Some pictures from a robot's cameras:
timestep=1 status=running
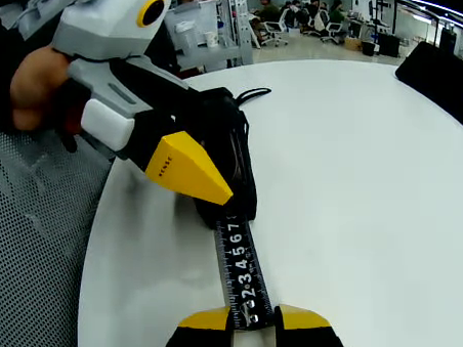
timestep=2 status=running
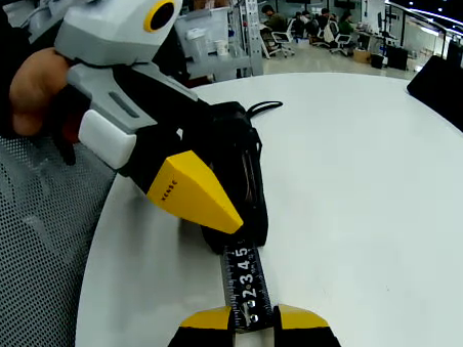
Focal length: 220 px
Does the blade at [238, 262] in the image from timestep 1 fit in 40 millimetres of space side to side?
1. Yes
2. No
1
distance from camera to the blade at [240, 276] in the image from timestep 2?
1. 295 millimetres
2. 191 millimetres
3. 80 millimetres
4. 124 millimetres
4
